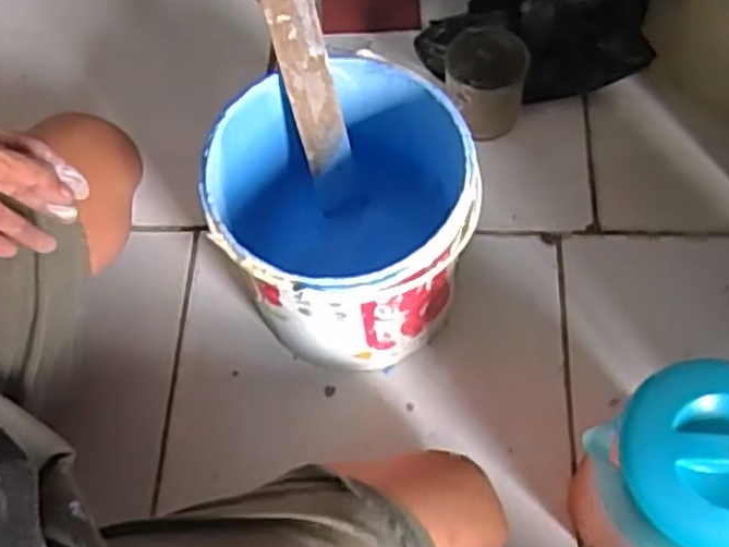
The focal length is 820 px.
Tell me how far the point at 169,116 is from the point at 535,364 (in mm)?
391

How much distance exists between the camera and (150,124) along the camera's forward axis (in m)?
0.74

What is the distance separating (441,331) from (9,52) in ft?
1.58

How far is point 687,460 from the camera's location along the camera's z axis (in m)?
0.43

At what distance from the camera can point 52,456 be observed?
1.592 ft

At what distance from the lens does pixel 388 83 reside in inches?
22.76

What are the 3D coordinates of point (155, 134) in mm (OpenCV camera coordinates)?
(-188, -126, 739)

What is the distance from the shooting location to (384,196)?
0.65m

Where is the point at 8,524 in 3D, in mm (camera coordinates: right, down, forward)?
(-144, 101, 343)

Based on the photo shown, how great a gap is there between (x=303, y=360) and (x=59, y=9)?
0.41 meters

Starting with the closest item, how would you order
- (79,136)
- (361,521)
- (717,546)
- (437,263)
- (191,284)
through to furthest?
(717,546), (361,521), (437,263), (79,136), (191,284)

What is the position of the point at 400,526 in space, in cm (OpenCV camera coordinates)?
(2.2, 14.8, 48.9)

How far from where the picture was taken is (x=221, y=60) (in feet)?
2.40

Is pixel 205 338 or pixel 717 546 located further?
pixel 205 338

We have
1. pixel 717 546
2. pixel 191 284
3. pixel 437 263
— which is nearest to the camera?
pixel 717 546

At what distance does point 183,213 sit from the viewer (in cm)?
72.0

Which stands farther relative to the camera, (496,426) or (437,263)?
(496,426)

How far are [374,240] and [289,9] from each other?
20.7cm

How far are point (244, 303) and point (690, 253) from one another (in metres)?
0.38

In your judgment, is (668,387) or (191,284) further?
(191,284)

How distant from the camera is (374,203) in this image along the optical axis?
0.65 meters

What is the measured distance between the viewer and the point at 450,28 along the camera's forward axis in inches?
27.77

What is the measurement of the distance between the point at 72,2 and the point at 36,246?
0.34m
